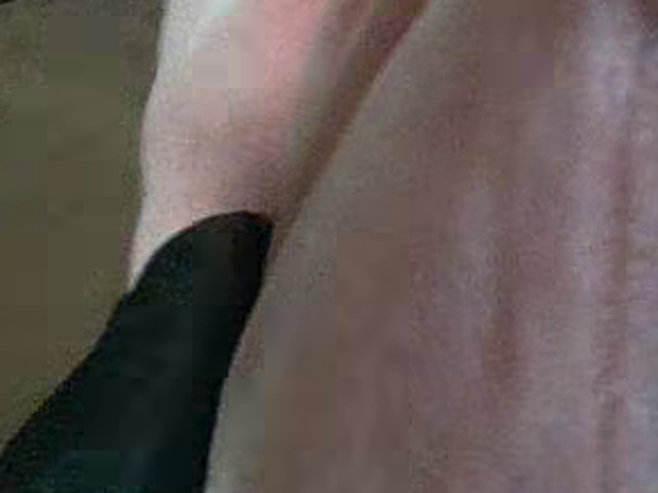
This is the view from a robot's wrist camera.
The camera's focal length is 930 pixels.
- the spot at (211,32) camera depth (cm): 11
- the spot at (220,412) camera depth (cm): 7
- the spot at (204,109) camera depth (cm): 11
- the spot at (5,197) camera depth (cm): 53
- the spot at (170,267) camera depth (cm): 8
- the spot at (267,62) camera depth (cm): 10
